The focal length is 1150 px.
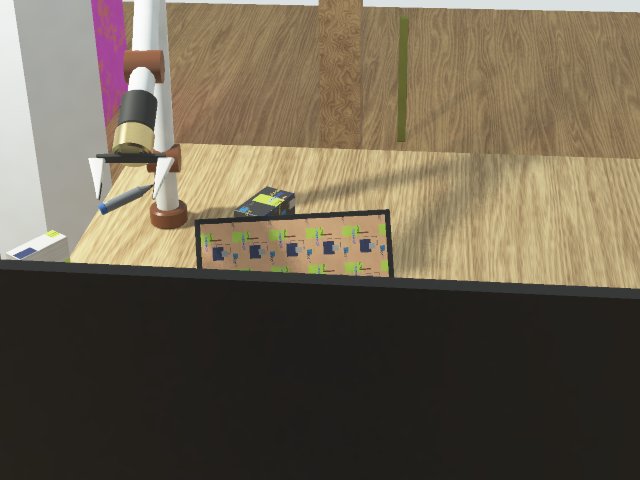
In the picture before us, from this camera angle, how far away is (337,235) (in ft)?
6.25

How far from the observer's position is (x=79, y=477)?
131.6 centimetres

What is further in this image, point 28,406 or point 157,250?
point 157,250

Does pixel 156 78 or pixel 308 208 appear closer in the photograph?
pixel 156 78

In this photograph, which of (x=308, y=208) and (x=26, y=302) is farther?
(x=308, y=208)

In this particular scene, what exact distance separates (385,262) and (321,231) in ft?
0.39

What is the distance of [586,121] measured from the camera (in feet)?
15.69

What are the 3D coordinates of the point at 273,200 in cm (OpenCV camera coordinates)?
(-8.8, -7.5, 217.7)

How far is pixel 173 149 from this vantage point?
2.18m

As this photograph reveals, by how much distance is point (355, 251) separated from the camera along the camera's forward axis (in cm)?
190.5

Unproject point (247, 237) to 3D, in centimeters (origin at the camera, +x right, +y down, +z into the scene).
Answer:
(-12.0, -0.4, 189.6)

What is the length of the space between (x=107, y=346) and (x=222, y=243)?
682 mm

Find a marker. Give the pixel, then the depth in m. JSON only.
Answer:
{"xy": [123, 199], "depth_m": 1.762}

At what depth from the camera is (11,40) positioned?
2.83 metres

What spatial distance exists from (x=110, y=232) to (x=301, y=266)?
1.661ft

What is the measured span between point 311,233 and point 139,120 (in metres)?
0.34

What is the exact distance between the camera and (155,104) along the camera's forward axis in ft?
6.11

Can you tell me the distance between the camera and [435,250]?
214.9cm
